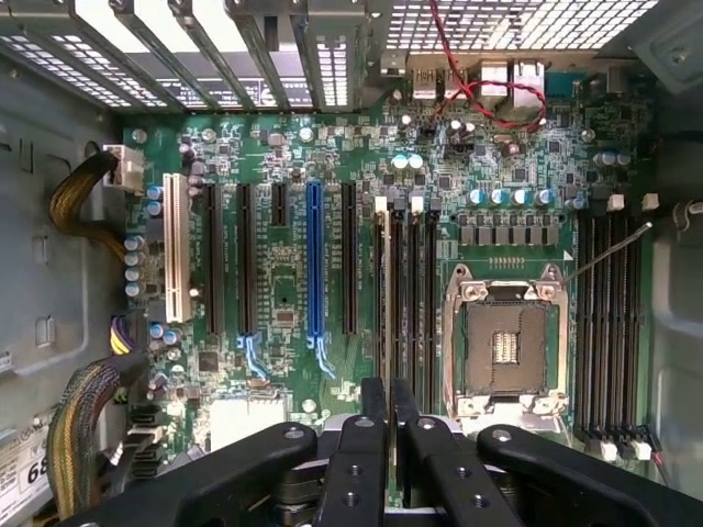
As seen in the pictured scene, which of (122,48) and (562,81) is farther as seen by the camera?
(562,81)

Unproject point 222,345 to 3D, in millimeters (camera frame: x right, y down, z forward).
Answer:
(-78, 47, 263)

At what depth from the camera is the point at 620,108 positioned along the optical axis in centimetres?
26.0

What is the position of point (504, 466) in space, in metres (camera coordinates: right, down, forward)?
(0.035, 0.045, 0.097)

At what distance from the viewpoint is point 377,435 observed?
10.4 cm

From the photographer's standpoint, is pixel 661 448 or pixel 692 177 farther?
pixel 661 448

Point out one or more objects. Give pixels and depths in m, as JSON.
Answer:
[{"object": "white corner sticker", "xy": [20, 472], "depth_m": 0.188}, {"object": "motherboard", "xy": [286, 296], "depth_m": 0.262}]

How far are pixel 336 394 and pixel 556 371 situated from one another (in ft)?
0.447

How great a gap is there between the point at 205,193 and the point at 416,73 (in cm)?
13.7

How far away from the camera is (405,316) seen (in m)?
0.261

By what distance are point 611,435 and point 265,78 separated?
283 millimetres

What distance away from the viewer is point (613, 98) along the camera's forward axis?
249mm

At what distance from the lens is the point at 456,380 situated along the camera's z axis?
0.864ft

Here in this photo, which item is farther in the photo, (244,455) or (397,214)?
(397,214)

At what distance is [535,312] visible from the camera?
0.859ft

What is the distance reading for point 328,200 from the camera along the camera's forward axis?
25.9 cm

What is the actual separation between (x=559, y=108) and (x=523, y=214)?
6.8 centimetres

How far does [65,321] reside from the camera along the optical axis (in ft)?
0.710
